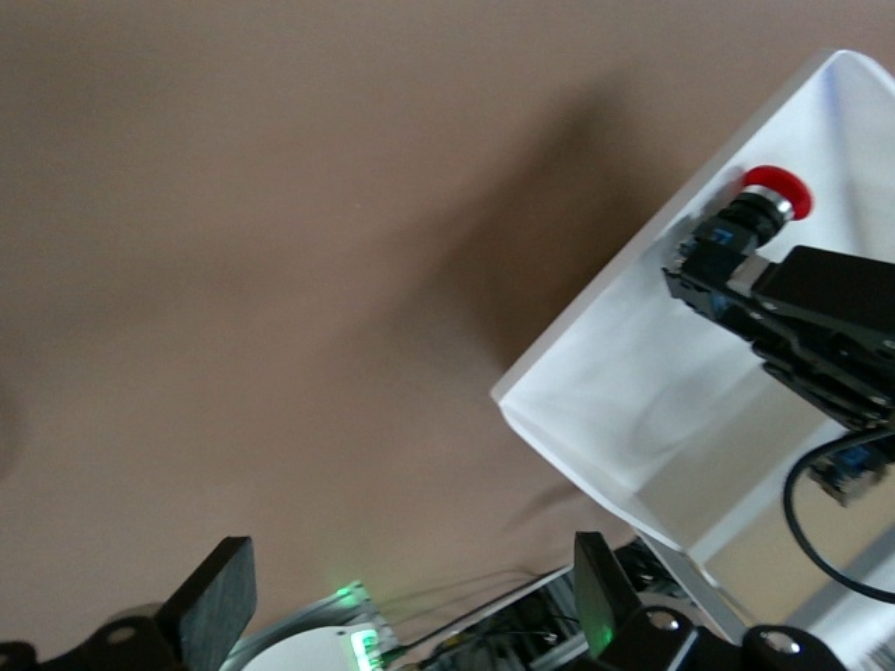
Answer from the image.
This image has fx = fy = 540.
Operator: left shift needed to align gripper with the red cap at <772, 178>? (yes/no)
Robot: No
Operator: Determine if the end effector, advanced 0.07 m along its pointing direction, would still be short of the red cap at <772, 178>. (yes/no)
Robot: Yes
